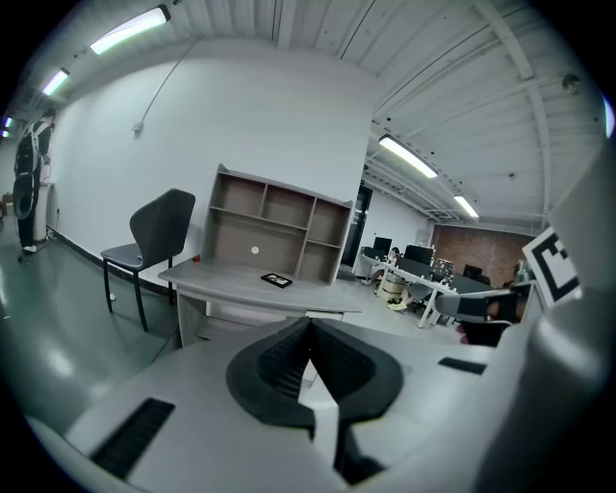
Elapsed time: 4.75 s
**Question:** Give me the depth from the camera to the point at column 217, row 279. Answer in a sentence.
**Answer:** That's 24.9 inches.

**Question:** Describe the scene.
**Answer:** A wide fisheye view shows a black gripper in front of a grey desk with a shelved hutch against a white wall. A dark chair stands to the left of the desk. On the right, the room opens to an office area with white-legged tables, monitors and a brick wall at the back.

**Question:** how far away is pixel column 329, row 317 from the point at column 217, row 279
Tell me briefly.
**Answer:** roughly 23.1 inches

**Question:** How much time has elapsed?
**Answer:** 4.75 s

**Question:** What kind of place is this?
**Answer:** It is an indoor office or workshop space with a smooth floor and an exposed metal ceiling.

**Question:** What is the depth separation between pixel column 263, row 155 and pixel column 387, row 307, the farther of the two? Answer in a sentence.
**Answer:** That's about 66.7 inches.

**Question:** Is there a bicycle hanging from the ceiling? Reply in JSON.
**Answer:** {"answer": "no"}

